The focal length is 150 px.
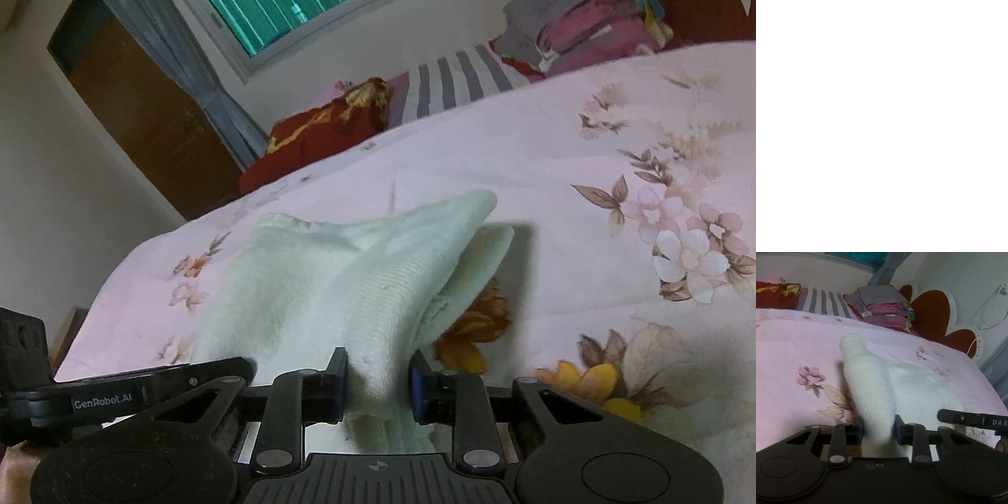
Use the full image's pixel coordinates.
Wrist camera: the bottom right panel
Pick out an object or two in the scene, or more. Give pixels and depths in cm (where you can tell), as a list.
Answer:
- red flower-shaped headboard (933,316): 130.3 cm
- white knitted garment (875,391): 16.0 cm
- red patterned cushion (765,295)
- striped sheet (821,301): 112.8 cm
- pink floral bedspread (777,368): 19.7 cm

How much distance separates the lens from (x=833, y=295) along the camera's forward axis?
135.2cm

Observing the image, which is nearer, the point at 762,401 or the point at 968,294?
the point at 762,401

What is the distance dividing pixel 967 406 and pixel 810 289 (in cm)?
174.7

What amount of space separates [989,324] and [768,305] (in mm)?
1655

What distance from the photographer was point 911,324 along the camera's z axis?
1.492m

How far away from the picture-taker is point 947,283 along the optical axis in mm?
1207

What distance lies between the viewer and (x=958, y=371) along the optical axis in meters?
0.607

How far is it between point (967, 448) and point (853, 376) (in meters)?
0.147

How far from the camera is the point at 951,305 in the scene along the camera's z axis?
3.726 ft

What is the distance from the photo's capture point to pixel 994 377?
32.26 inches

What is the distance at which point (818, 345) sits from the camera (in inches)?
11.15

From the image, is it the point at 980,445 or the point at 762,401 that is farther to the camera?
the point at 762,401

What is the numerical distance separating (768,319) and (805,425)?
289 mm

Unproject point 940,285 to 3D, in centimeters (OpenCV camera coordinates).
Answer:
(65.4, -103.7, 127.6)

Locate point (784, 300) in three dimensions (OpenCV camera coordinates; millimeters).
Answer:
(-652, -534, 710)

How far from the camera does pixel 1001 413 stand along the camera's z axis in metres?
0.590

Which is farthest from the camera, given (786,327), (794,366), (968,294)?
(968,294)
